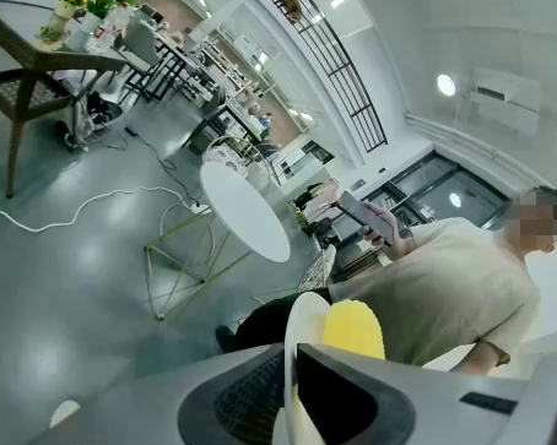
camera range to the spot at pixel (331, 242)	195.3 in.
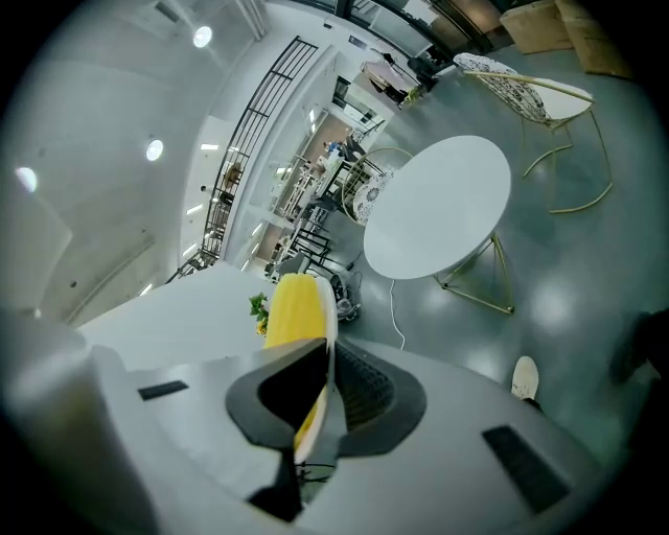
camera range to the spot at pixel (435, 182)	14.9 in.
